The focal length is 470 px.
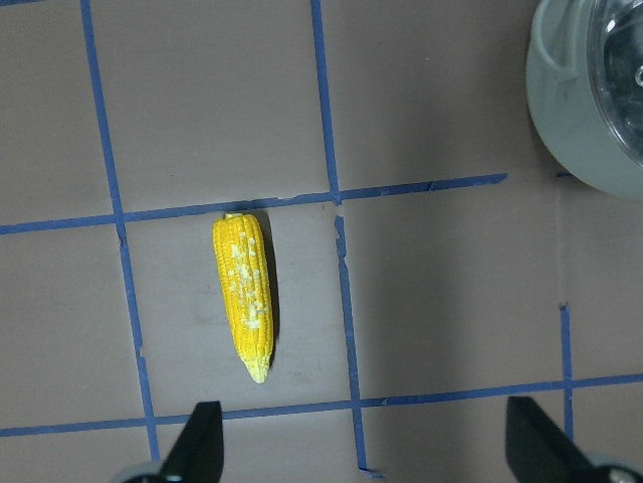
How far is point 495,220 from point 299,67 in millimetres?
264

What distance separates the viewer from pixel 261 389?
0.53 m

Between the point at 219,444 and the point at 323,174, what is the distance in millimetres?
383

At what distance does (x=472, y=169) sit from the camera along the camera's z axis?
1.628 ft

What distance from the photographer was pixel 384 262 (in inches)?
20.12

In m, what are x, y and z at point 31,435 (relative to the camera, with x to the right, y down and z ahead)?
(-0.344, 0.225, 0.544)

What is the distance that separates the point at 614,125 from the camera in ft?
1.18

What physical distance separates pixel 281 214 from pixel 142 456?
0.33 m

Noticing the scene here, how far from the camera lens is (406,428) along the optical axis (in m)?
0.54

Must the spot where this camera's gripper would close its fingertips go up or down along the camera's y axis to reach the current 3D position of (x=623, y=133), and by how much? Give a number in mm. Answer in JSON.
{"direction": "up", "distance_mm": 143}

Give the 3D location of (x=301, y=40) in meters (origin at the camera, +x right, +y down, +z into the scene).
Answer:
(-0.023, -0.209, 0.481)

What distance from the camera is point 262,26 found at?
48.0cm

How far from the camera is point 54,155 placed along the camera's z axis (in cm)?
50.1

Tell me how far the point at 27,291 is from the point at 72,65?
0.826 feet

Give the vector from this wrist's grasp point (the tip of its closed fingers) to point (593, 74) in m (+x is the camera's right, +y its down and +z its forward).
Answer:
(0.195, -0.187, 0.198)

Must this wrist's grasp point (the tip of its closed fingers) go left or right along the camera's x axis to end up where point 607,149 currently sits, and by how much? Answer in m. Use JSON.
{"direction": "right", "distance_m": 0.222}

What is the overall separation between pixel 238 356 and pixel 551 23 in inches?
17.50

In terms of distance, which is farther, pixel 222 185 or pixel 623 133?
pixel 222 185

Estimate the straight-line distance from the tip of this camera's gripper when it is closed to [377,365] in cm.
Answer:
37.8

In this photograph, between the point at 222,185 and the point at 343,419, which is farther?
the point at 343,419

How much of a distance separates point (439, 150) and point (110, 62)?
358 millimetres

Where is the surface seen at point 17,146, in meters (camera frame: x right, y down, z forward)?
(-0.330, -0.104, 0.500)

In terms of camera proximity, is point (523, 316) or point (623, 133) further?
point (523, 316)

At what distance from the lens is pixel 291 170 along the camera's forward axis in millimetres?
500

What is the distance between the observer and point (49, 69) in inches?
19.23

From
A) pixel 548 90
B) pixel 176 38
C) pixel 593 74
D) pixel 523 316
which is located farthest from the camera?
pixel 523 316

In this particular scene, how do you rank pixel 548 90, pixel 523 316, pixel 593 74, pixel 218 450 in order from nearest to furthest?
pixel 218 450
pixel 593 74
pixel 548 90
pixel 523 316
